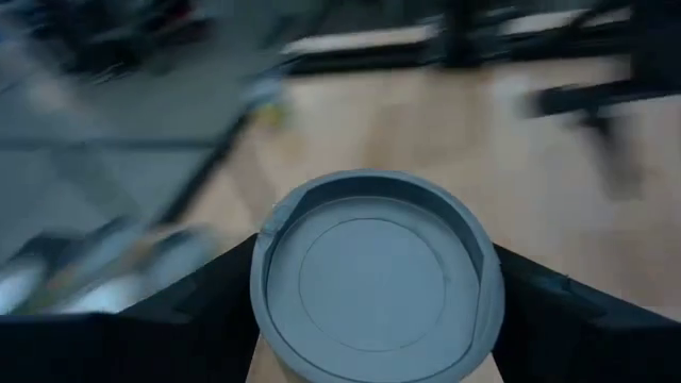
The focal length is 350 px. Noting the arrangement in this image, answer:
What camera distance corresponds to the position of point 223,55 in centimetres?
324.7

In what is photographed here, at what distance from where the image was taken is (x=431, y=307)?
0.281 ft

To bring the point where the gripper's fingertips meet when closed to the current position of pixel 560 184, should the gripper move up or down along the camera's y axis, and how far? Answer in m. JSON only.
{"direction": "up", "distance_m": 0.032}

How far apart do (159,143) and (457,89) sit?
2.307 metres

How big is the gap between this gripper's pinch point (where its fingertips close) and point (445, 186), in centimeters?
34.4

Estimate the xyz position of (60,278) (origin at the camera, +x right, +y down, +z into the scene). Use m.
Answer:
(-0.257, 0.075, 0.309)

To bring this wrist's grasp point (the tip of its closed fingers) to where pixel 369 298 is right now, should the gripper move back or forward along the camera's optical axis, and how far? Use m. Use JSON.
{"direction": "back", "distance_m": 0.022}

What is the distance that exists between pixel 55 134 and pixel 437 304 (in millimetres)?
3564

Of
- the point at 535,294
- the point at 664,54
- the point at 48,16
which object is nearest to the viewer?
the point at 535,294

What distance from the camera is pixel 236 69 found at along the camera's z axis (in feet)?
9.734

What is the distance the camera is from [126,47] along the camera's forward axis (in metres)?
3.553

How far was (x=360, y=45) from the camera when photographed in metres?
0.740

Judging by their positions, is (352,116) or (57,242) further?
(352,116)

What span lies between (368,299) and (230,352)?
34 millimetres

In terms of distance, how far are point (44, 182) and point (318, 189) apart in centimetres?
293.1

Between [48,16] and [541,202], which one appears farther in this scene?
[48,16]

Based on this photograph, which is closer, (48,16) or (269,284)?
(269,284)

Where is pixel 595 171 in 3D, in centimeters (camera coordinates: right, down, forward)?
(29.6, -2.8, 40.1)

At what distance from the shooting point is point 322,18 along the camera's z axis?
3.300m

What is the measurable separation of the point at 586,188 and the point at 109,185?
94.80 inches

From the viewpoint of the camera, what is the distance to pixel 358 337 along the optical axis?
3.21 inches

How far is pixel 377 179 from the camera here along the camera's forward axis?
4.05 inches

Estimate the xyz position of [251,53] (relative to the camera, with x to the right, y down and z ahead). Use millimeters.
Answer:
(-839, -1299, 3147)

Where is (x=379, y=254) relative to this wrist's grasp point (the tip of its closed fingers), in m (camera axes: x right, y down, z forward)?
(0.000, -0.003, -0.014)

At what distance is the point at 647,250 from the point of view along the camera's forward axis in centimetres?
32.5

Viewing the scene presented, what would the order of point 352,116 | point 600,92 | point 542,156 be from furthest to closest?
1. point 352,116
2. point 542,156
3. point 600,92
